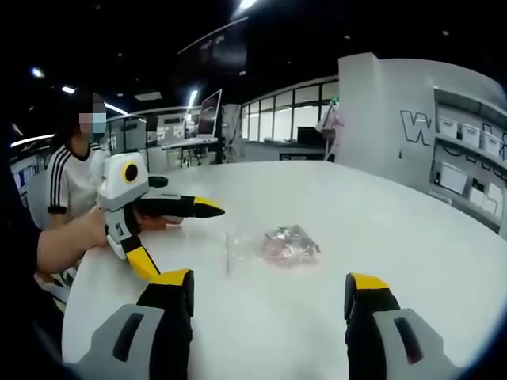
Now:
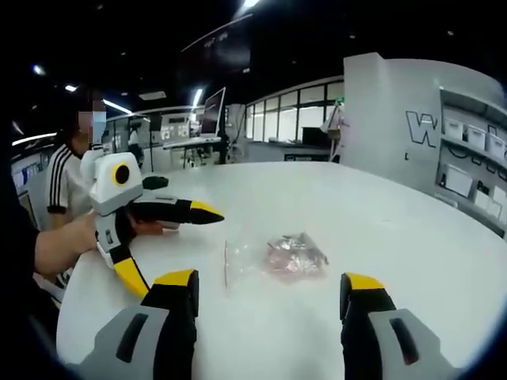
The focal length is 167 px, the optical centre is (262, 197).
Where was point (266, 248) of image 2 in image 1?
[263, 238]
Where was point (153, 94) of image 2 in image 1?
[148, 95]
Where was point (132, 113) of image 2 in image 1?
[128, 114]
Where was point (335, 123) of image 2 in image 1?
[330, 122]
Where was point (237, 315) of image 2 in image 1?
[238, 297]
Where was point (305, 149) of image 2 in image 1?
[300, 148]
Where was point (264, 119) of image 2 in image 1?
[260, 119]
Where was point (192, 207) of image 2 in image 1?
[195, 202]
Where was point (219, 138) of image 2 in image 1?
[216, 139]
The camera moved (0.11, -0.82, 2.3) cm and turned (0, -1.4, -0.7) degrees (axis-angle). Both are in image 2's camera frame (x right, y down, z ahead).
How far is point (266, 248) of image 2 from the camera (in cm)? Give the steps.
Same point in image 1: (263, 238)
Lens distortion: small
Without the rotation = (263, 238) rotated by (0, 1.4, 0.7) degrees = (267, 238)
Parallax in y = 238 - 248 = -10 px
Pixels from centre = 238 - 197 = 41 px
Depth = (focal length · move down - pixels from centre · move ahead) / parallax = (167 · (-0.82) - 41 · 2.3) / (-10) = (-136.94 - 94.3) / (-10) = -231.24 / (-10) = 23.1 cm
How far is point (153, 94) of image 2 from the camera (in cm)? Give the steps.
Same point in image 1: (148, 95)
Lens distortion: too large to triangulate
Estimated depth ≈ 327.9 cm
